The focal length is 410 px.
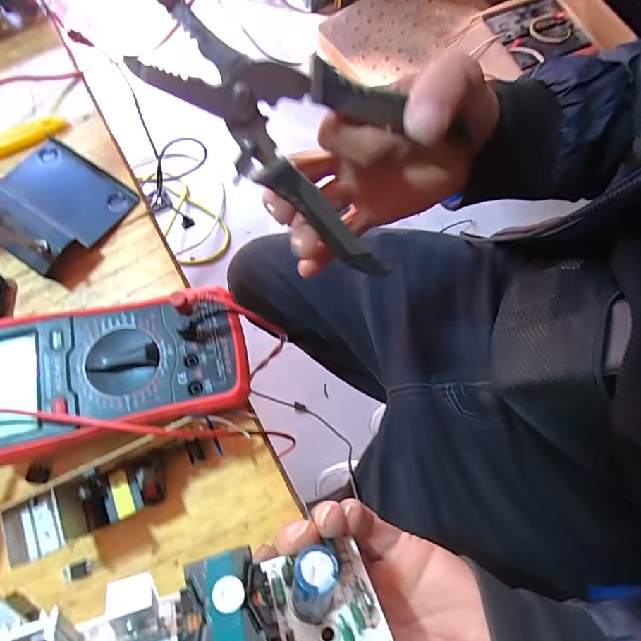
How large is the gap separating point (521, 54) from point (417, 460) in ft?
2.861

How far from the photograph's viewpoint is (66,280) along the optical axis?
324mm

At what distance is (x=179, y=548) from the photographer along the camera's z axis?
0.903 ft

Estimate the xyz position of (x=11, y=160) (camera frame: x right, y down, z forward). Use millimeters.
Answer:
(-268, -139, 355)

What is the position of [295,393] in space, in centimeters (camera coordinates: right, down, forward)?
(-5.0, 15.0, 83.5)

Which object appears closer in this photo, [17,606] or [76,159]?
[17,606]

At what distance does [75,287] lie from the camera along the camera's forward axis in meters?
0.327

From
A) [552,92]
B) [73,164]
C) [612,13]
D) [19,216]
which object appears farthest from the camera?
[612,13]

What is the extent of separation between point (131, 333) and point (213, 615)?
183mm

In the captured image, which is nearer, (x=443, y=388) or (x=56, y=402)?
(x=56, y=402)

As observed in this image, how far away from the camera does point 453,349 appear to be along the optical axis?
0.417 m

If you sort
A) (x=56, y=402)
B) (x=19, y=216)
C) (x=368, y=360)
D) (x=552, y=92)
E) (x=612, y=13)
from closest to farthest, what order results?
(x=56, y=402), (x=552, y=92), (x=19, y=216), (x=368, y=360), (x=612, y=13)

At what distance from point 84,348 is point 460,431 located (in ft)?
1.027

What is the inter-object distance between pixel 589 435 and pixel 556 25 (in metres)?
0.957

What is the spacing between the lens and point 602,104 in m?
0.279

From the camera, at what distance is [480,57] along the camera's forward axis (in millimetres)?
859

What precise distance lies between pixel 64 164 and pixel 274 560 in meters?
0.359

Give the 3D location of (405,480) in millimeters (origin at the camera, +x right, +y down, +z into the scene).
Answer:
(78, 146, 372)

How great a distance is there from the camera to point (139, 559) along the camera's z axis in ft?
0.898

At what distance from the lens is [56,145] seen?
0.356 meters

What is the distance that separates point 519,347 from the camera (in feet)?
1.128

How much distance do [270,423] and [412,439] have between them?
1.629 ft

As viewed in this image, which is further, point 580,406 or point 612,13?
point 612,13
